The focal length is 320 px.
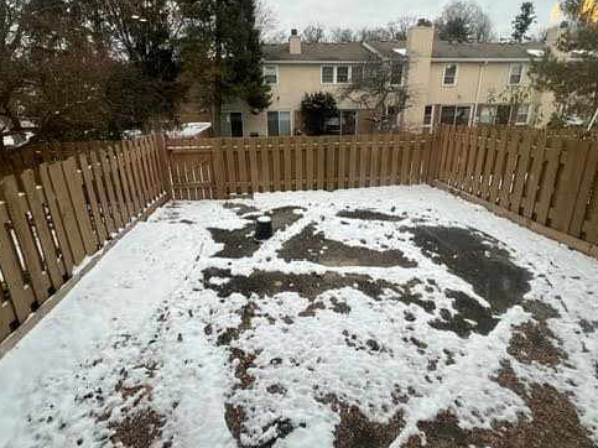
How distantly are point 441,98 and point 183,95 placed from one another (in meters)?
14.8

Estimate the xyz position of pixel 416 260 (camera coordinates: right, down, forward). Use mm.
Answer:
(1360, 411, 3695)

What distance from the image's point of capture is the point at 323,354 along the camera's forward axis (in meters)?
2.40

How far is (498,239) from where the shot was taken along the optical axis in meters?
4.24

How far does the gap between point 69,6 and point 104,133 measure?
16.5 ft

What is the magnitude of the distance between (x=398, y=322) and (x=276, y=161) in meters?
4.28

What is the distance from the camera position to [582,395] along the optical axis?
2.08 meters

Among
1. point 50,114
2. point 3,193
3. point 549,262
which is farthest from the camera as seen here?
point 50,114

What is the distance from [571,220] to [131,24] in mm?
14299

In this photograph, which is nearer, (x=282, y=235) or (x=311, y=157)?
(x=282, y=235)

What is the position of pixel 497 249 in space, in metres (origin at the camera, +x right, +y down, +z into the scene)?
(2.47, 0.31, 3.99)

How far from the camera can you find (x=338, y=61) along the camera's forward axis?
1755 centimetres

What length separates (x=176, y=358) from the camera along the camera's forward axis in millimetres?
2405

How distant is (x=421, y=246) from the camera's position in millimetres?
4023

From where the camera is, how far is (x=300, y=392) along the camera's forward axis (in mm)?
2103

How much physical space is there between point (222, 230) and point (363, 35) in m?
39.8

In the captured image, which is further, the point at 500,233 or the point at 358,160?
the point at 358,160

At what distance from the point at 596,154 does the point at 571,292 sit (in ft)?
5.31

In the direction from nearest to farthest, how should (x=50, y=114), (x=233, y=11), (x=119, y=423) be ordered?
(x=119, y=423), (x=50, y=114), (x=233, y=11)

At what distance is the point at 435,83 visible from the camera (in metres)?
18.6

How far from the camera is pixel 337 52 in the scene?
18.2m

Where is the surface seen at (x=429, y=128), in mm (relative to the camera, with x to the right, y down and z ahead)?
(8103, -5998, 19549)
